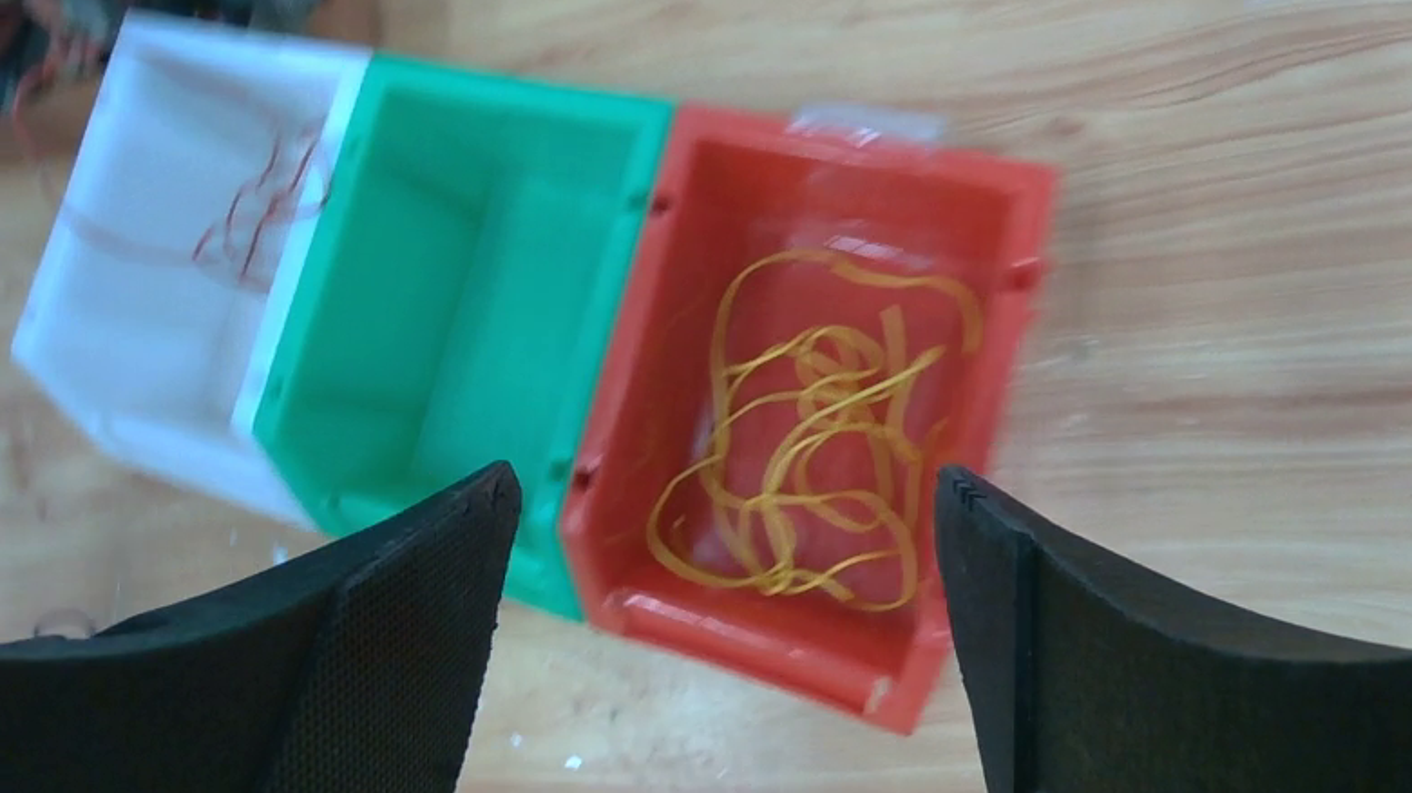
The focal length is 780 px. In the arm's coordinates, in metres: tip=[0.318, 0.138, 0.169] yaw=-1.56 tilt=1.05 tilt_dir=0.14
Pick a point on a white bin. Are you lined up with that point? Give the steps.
White bin: at (154, 310)
Going straight down, the gripper lands at: (831, 500)
Error right in the image ~ -0.293 m
Error up in the image ~ 0.082 m
Image right, in the arm's axes = (cos(yaw), sin(yaw)) = (cos(-1.56), sin(-1.56)) = (0.011, -1.000)
Image up, in the arm's axes = (-sin(yaw), cos(yaw)) = (1.000, 0.011)
Move = error right * image right + error up * image up = -0.293 * (0.011, -1.000) + 0.082 * (1.000, 0.011) = (0.079, 0.294) m
New position = tip + move = (0.318, 0.138) + (0.079, 0.294) = (0.397, 0.432) m
Distance to move = sqrt(0.079**2 + 0.294**2) = 0.304 m
Lined up (within 0.02 m)? 0.304 >= 0.02, so no
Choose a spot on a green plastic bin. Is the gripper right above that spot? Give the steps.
Green plastic bin: at (458, 286)
Going straight down, the gripper lands at: (831, 500)
Error right in the image ~ -0.164 m
Error up in the image ~ 0.094 m
Image right, in the arm's axes = (cos(yaw), sin(yaw)) = (cos(-1.56), sin(-1.56)) = (0.011, -1.000)
Image up, in the arm's axes = (-sin(yaw), cos(yaw)) = (1.000, 0.011)
Move = error right * image right + error up * image up = -0.164 * (0.011, -1.000) + 0.094 * (1.000, 0.011) = (0.092, 0.165) m
New position = tip + move = (0.318, 0.138) + (0.092, 0.165) = (0.410, 0.303) m
Distance to move = sqrt(0.092**2 + 0.165**2) = 0.189 m
Lined up (within 0.02 m)? 0.189 >= 0.02, so no
